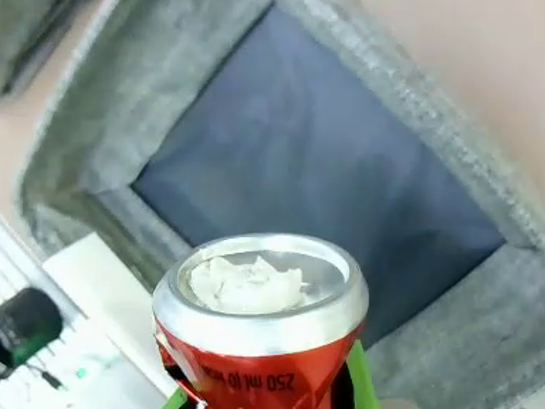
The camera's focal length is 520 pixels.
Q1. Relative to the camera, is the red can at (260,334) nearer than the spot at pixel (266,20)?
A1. yes

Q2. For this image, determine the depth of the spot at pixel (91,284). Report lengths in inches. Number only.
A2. 12.0

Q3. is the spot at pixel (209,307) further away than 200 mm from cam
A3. no

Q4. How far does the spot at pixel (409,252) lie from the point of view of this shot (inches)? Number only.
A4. 12.4

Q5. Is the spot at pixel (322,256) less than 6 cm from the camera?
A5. no

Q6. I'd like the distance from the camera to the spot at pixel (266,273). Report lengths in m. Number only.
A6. 0.123

